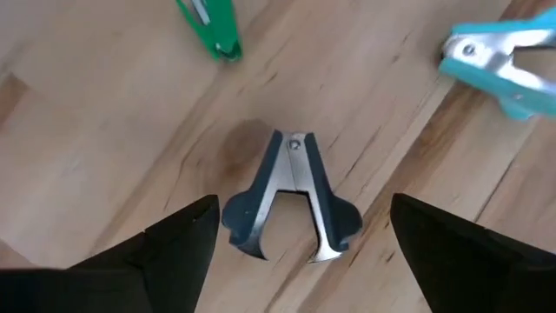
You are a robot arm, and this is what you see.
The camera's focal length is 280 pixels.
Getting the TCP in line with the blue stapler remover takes 8.3 centimetres right and 5.9 centimetres up.
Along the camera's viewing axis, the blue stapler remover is 13.1 centimetres out.
